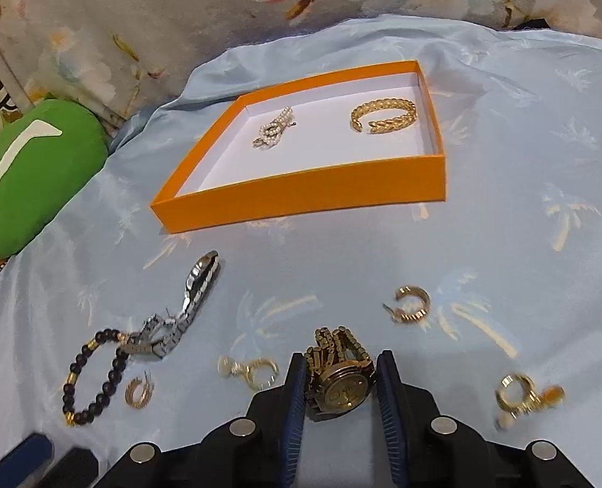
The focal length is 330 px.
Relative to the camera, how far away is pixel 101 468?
0.404 feet

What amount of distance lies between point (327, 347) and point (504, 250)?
0.334 ft

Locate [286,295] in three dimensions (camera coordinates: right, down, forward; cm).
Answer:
(-0.7, 2.6, 16.9)

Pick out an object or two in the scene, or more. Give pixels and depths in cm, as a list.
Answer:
- pearl brooch (275, 128): 32.5 cm
- orange box (309, 190): 20.0 cm
- gold watch (341, 386): 10.7 cm
- gold cuff (384, 117): 27.7 cm

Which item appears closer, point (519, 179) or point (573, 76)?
point (519, 179)

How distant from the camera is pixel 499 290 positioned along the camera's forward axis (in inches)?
5.13

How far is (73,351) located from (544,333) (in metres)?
0.289

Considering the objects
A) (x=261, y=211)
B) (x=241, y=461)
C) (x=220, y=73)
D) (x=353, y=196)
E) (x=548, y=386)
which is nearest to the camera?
(x=241, y=461)

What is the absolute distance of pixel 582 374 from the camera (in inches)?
3.45

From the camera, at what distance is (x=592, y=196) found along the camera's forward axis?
145mm

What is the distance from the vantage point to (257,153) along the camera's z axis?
306mm

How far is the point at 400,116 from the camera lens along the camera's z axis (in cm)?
26.4

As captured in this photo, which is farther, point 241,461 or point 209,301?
point 209,301

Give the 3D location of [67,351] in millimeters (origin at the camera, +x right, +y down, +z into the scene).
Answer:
(-182, 73, 201)

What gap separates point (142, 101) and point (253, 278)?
52.1cm

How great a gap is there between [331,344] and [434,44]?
372 mm

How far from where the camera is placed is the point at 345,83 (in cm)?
33.4

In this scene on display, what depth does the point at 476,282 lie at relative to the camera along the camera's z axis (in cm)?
13.8
